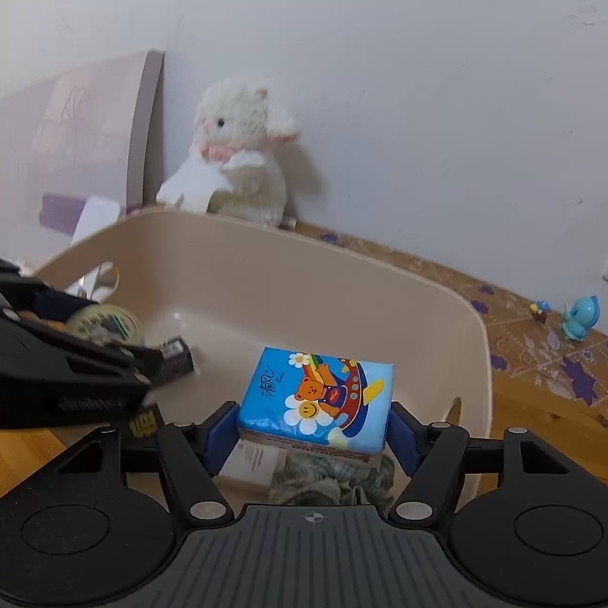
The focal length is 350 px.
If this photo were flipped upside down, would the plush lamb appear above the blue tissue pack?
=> No.
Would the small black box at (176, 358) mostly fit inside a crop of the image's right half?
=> No.
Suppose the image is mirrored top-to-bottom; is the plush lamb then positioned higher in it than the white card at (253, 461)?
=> No.
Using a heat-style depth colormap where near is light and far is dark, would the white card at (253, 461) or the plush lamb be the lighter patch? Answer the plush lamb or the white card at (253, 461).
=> The white card.
